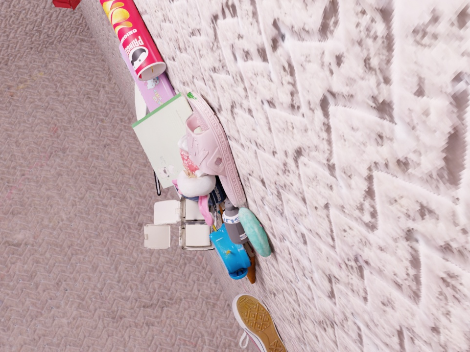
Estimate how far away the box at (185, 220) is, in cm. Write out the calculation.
Opposite edges: (143, 228), (211, 228)
True size ≈ 17.7 cm
Size in the image = 211 - 143 = 68 px
Focal length ≈ 450 px
Depth = focal length · true size / size in the image = 450 · 17.7 / 68 = 117.1 cm
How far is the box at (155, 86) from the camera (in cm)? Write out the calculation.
Opposite edges: (120, 44), (153, 110)
True size ≈ 17.7 cm
Size in the image = √((153 - 120)² + (110 - 44)²) = 74 px
Depth = focal length · true size / size in the image = 450 · 17.7 / 74 = 107.6 cm
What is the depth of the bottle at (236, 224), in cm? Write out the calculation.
Opposite edges: (225, 198), (240, 244)
True size ≈ 10.0 cm
Size in the image = √((240 - 225)² + (244 - 198)²) = 48 px
Depth = focal length · true size / size in the image = 450 · 10.0 / 48 = 93.8 cm
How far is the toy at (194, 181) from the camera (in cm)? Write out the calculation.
Opposite edges: (184, 135), (211, 226)
True size ≈ 19.6 cm
Size in the image = √((211 - 184)² + (226 - 135)²) = 95 px
Depth = focal length · true size / size in the image = 450 · 19.6 / 95 = 92.8 cm
